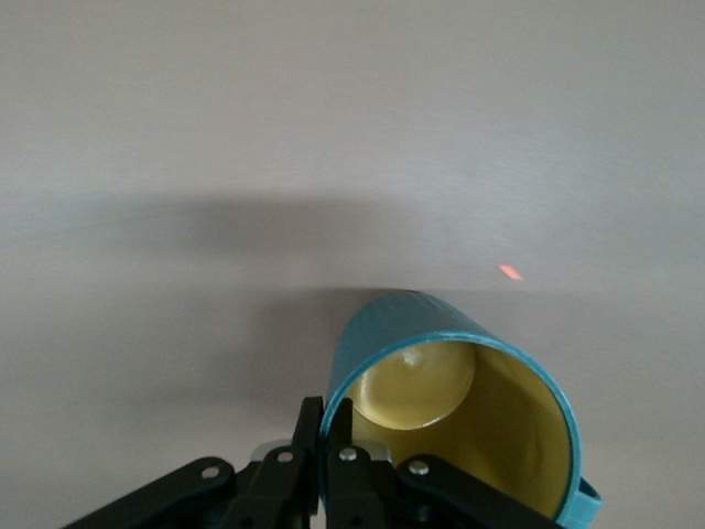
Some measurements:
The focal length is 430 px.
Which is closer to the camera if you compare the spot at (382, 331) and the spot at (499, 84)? the spot at (382, 331)
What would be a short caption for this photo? Blue cup at a black gripper
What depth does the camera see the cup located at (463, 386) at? approx. 22.2 cm
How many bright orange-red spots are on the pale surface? There is one bright orange-red spot.
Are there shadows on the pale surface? Yes, there are soft dark shadows on the surface.
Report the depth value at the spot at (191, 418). approx. 24.0 cm
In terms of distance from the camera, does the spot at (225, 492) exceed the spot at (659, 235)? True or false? false
